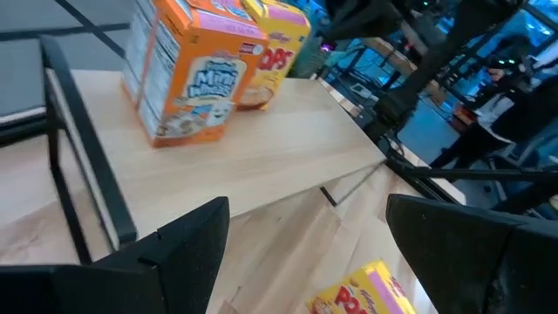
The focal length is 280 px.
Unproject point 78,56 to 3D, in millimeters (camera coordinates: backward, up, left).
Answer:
(-1654, 613, 1206)

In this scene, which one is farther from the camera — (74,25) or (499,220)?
(74,25)

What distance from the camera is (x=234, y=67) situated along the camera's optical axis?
229 millimetres

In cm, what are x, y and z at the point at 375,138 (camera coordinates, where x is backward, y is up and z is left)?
(-75.7, 5.8, -25.1)

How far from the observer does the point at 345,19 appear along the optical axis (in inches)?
13.20

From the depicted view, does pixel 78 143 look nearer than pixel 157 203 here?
Yes

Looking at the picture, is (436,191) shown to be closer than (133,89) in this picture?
No

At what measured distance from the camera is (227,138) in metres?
0.310

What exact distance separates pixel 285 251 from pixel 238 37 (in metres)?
0.326

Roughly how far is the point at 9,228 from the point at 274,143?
292 mm

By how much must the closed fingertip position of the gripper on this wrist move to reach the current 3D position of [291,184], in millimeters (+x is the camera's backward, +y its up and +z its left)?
(-203, -8, -1)

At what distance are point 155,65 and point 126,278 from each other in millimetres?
206

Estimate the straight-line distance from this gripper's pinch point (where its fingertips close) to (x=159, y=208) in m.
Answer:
0.156

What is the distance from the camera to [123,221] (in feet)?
0.555

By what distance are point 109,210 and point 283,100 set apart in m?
0.300

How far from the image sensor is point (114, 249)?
0.585ft

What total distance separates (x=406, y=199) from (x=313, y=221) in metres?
0.422

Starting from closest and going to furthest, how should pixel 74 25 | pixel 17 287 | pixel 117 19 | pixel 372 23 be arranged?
pixel 17 287, pixel 372 23, pixel 74 25, pixel 117 19

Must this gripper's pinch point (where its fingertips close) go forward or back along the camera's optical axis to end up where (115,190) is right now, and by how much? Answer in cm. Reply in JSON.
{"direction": "forward", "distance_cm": 6.9}

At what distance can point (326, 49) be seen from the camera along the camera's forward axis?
0.492 metres

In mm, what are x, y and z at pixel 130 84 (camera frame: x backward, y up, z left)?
(-265, 72, 143)

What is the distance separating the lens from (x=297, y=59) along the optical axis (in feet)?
1.760

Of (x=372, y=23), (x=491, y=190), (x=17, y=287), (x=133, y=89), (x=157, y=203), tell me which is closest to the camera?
(x=17, y=287)

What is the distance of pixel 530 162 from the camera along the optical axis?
2.896 m

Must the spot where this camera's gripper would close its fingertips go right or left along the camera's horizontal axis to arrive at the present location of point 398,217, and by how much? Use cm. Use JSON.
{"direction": "right", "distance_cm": 3.0}

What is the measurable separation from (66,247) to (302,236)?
31.8 centimetres

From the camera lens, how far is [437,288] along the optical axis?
0.079 metres
